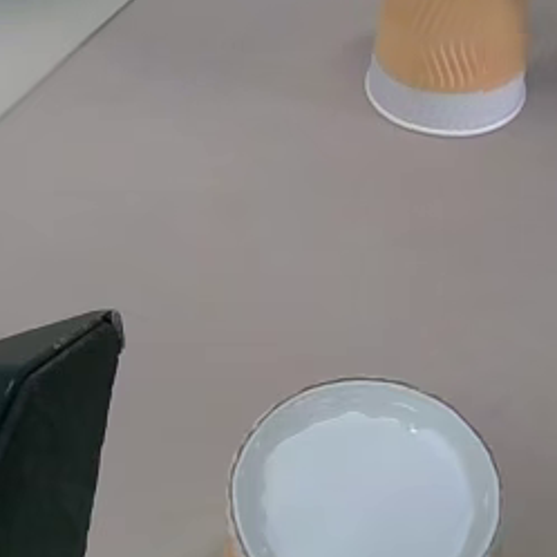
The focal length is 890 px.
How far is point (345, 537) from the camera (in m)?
0.158
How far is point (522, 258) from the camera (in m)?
0.320
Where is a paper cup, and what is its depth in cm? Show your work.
Position in the image: (452, 36)
Edge pixels: (382, 2), (527, 9)
Apparent size = √((527 − 382)² + (9 − 2)²) = 145 px
Actual size ≈ 6.0 cm
Depth = focal length × actual size ÷ apparent size = 890 × 6.0 ÷ 145 = 36.8 cm
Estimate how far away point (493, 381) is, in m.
0.280
